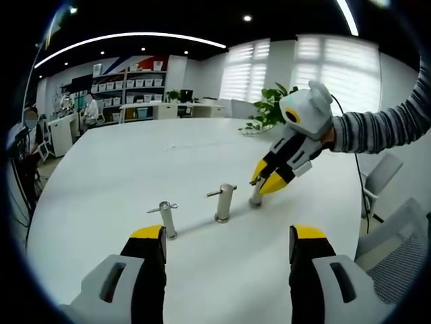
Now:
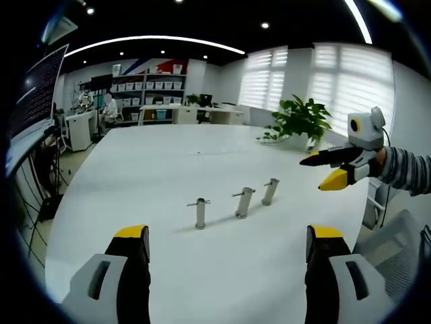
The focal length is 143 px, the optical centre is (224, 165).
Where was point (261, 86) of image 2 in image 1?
[243, 79]
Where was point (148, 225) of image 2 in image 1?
[114, 235]
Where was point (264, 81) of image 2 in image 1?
[245, 74]
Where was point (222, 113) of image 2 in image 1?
[203, 107]
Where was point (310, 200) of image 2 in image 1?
[301, 194]
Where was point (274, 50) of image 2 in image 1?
[256, 43]
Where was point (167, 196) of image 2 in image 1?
[136, 200]
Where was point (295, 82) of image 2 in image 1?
[277, 73]
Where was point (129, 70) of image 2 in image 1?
[110, 69]
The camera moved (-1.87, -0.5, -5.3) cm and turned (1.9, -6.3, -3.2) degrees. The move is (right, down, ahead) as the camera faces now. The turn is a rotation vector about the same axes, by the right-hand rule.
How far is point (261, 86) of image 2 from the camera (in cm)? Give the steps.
Match in image 1: (243, 79)
Lens distortion: too large to triangulate
Estimated depth ≈ 330.8 cm
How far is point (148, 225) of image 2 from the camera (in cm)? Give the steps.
Match in image 1: (114, 235)
Lens distortion: too large to triangulate
Estimated depth ≈ 22.0 cm
